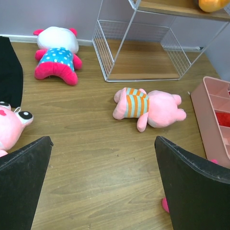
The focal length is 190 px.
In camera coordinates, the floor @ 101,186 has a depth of 16.9 in.
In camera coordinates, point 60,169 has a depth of 16.6 in.
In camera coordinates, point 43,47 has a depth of 20.6 in.
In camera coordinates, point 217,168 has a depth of 3.3 in.
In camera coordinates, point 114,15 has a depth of 24.5 in.
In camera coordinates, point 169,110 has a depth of 20.1 in.
